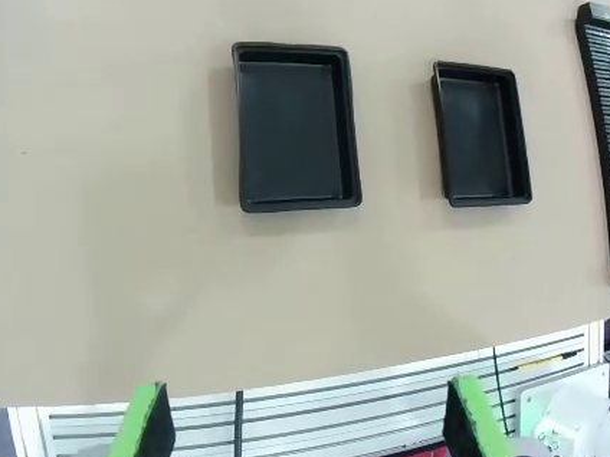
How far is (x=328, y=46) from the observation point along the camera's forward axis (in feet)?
2.003

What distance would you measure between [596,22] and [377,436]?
77.1 centimetres

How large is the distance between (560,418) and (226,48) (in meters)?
0.810

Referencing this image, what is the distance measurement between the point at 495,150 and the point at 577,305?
280mm

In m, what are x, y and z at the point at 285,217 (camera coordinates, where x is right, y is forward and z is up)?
(-0.022, 0.585, 0.012)

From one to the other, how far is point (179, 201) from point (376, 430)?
18.55 inches

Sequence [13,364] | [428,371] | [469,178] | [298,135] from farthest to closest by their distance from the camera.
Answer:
[428,371], [469,178], [298,135], [13,364]

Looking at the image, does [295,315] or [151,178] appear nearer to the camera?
[151,178]

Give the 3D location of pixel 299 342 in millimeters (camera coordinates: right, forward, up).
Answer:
(-6, 584, -131)

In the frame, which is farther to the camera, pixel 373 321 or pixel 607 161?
pixel 607 161

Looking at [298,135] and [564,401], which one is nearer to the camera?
[298,135]

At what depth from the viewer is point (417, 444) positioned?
778 mm

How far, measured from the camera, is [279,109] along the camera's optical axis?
0.586 m

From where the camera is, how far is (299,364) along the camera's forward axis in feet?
1.912

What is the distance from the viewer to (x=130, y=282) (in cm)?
52.9

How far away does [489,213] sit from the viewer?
67.3cm

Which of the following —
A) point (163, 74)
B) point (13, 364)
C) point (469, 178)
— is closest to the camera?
point (13, 364)

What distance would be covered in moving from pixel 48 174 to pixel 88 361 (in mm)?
205

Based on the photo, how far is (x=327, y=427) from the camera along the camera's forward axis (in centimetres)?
73.5

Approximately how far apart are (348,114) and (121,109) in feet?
0.844

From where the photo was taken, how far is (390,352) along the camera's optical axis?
618 mm

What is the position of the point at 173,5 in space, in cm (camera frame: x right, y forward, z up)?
(-15.4, 55.3, 26.1)

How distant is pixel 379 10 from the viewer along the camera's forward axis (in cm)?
63.5
